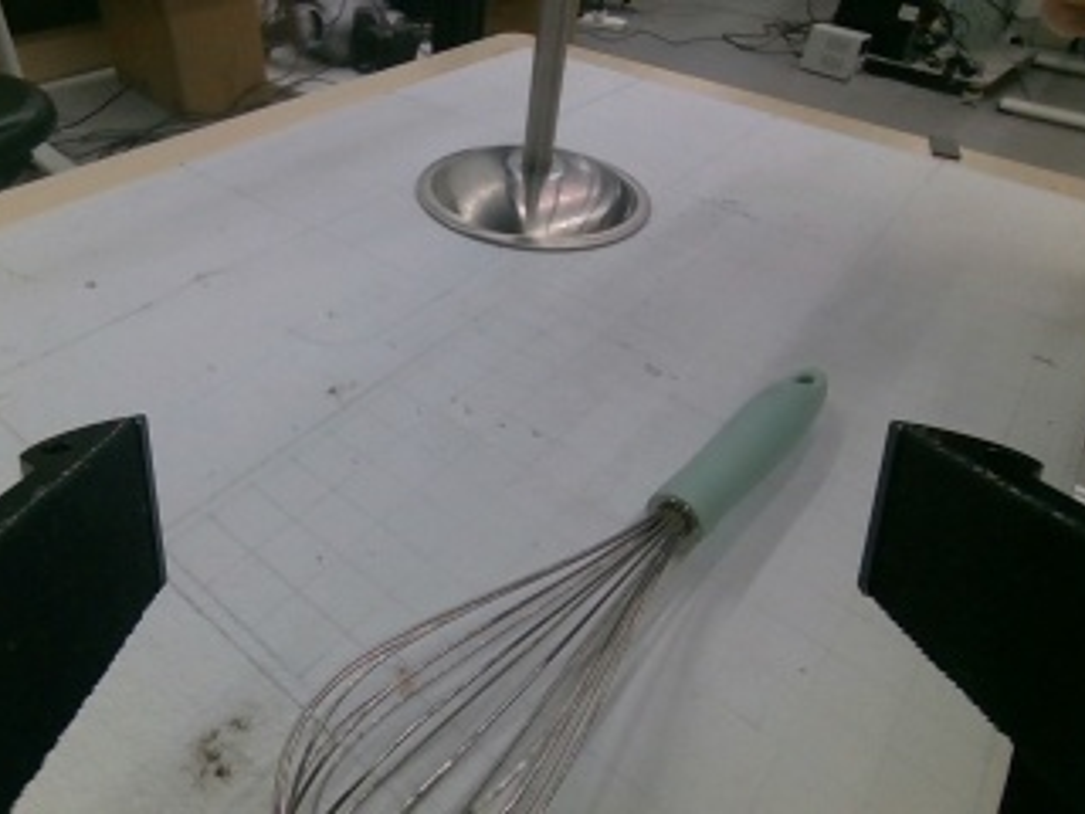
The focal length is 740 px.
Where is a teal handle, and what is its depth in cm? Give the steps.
Location: (764, 432)
Edges: (721, 428), (764, 471)
Size in the image = sqrt((764 - 721)**2 + (471 - 428)**2) = 61 px
True size ~ 2.2 cm
Depth = focal length * true size / size in the image = 740 * 2.2 / 61 = 26.7 cm
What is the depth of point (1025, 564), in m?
0.062
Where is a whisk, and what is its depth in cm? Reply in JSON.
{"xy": [445, 727], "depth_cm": 21.2}
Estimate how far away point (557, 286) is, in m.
0.392
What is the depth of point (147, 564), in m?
0.090
